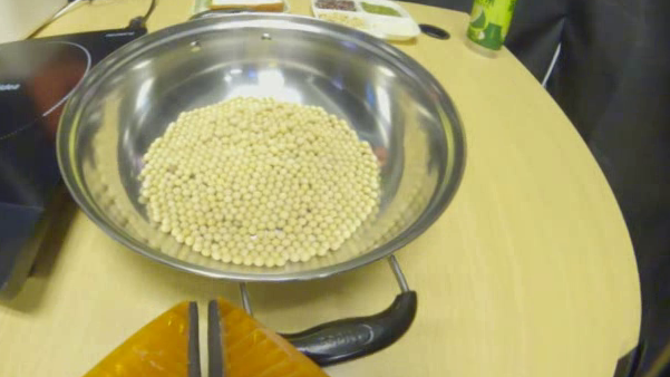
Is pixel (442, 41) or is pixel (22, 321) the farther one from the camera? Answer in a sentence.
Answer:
Looking at pixel (442, 41) and pixel (22, 321), the one further back is pixel (442, 41).
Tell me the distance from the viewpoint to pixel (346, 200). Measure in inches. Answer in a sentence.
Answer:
Seen from the camera, pixel (346, 200) lies at a depth of 10.6in.
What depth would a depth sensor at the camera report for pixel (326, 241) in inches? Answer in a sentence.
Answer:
From the viewpoint of this photo, pixel (326, 241) is 9.4in away.
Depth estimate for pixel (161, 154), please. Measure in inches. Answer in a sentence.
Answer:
The depth of pixel (161, 154) is 10.1in.
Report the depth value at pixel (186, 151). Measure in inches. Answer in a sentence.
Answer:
In this image, the depth of pixel (186, 151) is roughly 10.4in.
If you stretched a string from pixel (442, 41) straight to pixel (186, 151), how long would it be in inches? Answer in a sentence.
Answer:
Going straight from pixel (442, 41) to pixel (186, 151) covers 18.1in.
